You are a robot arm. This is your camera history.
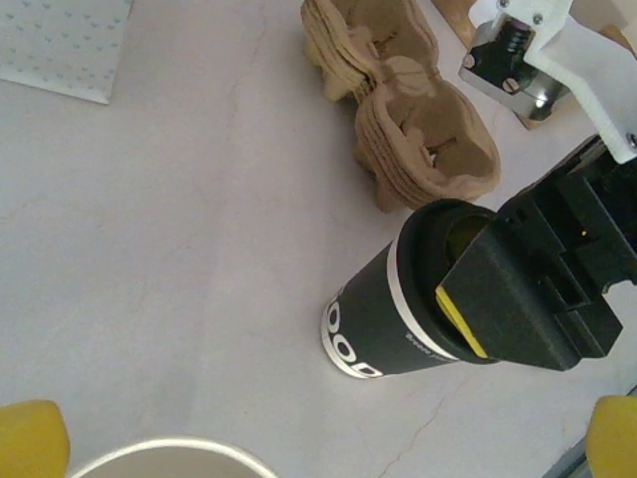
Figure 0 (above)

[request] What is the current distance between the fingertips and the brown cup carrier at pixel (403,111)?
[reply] 13.7 inches
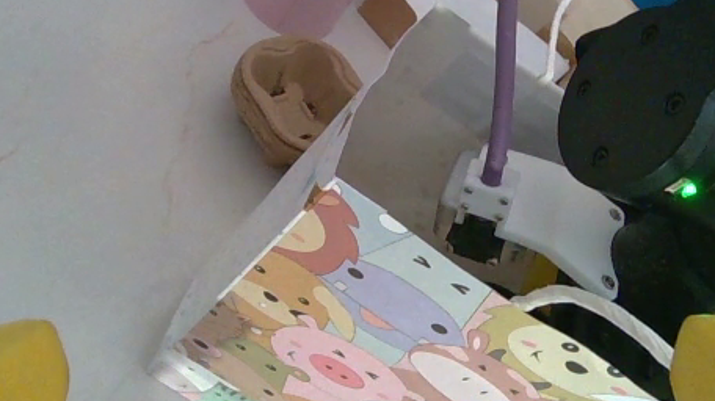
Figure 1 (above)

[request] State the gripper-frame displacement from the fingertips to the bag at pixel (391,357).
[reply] 0.4 inches to the right, 4.8 inches down, 4.4 inches forward
